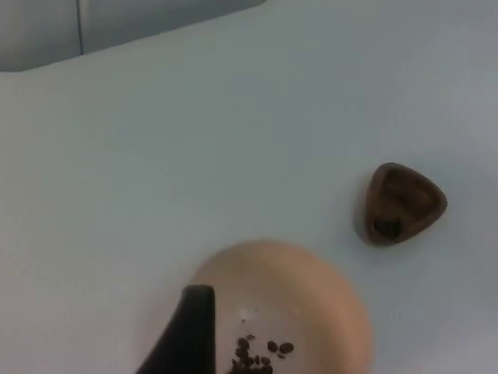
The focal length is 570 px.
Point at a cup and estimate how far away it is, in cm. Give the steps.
Pixel: (401, 203)
Edges: (366, 195), (432, 223)
Apparent size = sqrt((432 - 366)^2 + (223 - 195)^2) = 72 px
Physical size ≈ 6.9 cm
Depth = focal length * physical size / apparent size = 570 * 6.9 / 72 = 54.6 cm
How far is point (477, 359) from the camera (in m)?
0.499
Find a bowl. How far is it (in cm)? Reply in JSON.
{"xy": [321, 297], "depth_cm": 47.5}
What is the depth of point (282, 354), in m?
0.480
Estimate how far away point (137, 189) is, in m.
0.569
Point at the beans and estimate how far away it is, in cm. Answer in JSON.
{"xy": [256, 363], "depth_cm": 47.4}
